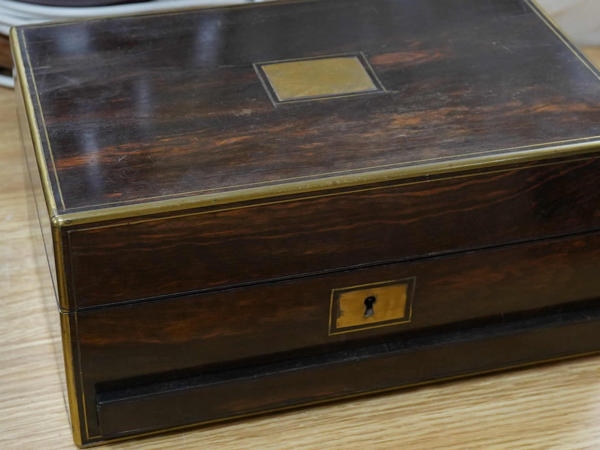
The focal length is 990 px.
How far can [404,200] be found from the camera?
47cm

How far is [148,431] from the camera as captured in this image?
512 millimetres

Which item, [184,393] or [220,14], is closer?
[184,393]

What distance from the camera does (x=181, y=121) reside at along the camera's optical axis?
1.65 feet

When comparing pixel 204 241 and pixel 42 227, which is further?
pixel 42 227

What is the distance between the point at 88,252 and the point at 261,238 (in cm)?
8

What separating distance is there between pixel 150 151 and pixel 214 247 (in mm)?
60

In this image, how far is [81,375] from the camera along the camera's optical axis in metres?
0.48

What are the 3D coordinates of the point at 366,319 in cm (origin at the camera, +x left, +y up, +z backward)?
(-3, -5, -51)

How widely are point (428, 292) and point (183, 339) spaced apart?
0.13m

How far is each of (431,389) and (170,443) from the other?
0.14 meters

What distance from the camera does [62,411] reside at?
532 millimetres

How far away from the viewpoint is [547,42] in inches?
22.8

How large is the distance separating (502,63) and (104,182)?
9.5 inches

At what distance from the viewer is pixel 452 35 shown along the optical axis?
586 millimetres

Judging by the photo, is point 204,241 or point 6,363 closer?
point 204,241

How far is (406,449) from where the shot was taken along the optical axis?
0.51 m

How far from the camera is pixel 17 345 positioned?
569 millimetres

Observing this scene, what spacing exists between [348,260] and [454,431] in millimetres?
114

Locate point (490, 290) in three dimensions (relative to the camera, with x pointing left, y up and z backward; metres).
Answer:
(-0.10, -0.03, -0.52)

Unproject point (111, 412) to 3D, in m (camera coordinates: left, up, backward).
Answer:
(0.09, -0.09, -0.50)
